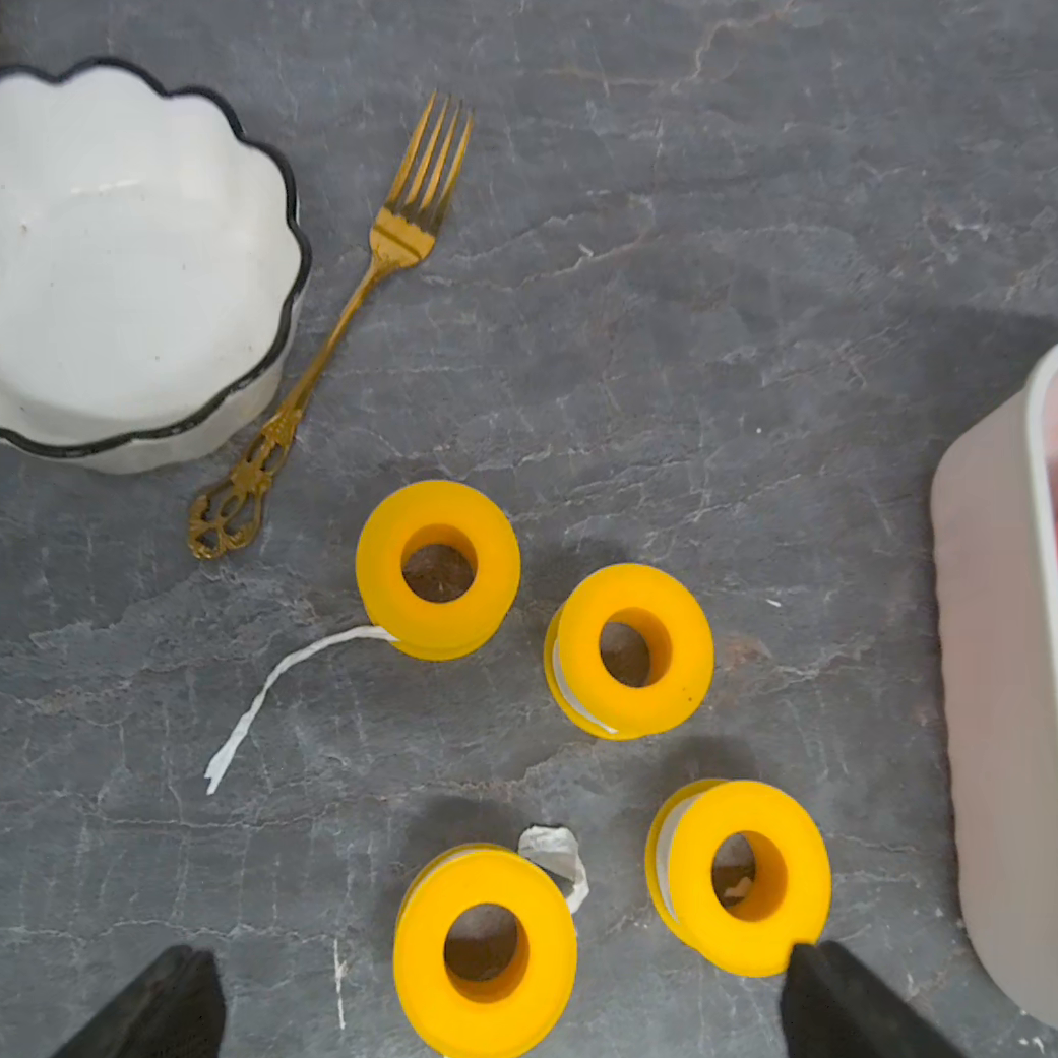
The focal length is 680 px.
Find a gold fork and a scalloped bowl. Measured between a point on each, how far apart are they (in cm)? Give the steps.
Gold fork: pixel (224, 521), depth ≈ 25.4 cm
Scalloped bowl: pixel (81, 246), depth ≈ 26.4 cm
Difference in the image plane ≈ 11.7 cm
Depth difference = 26.4 − 25.4 = 1.0 cm
Total distance = √(difference in the image plane² + depth difference²) = √(11.7² + 1.0²) = 11.7 cm
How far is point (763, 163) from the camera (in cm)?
33.1
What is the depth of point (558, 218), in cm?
30.8
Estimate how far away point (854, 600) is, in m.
0.286
